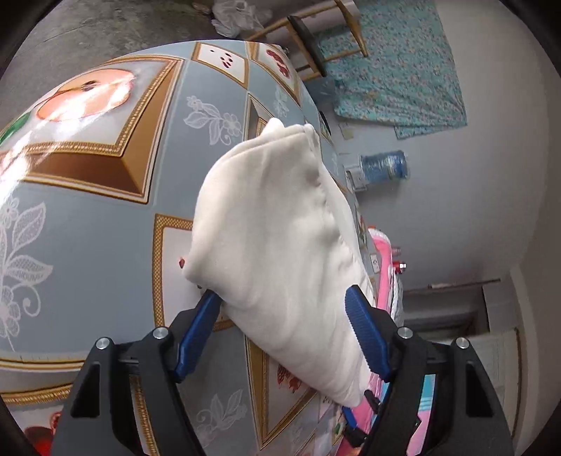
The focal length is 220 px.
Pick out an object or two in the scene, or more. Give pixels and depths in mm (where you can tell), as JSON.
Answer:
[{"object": "folded cream garment", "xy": [280, 252], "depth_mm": 151}, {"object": "hanging floral cloth", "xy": [396, 67]}, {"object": "fruit-patterned blue cloth", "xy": [87, 224]}, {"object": "water dispenser bottle", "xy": [383, 166]}]

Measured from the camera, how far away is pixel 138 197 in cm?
9.2

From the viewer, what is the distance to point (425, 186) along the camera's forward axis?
1.72 meters

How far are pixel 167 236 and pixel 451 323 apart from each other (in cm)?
468.3

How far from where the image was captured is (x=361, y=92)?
4.547 feet

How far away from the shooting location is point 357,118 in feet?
5.02

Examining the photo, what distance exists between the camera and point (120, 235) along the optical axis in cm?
8.2

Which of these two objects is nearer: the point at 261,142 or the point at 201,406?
the point at 201,406

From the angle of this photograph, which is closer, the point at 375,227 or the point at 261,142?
the point at 261,142

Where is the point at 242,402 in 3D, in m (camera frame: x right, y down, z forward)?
(-0.028, 0.121, 0.122)

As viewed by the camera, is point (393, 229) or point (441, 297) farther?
point (441, 297)

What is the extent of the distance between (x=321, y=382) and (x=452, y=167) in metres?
2.18

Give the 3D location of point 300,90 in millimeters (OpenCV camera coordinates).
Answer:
(35, -263, 324)

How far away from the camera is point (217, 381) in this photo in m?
0.11

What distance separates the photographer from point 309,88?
1.33 meters

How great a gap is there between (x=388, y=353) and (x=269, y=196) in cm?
11.9

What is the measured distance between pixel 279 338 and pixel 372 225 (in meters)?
2.34

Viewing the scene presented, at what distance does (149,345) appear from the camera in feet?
0.21
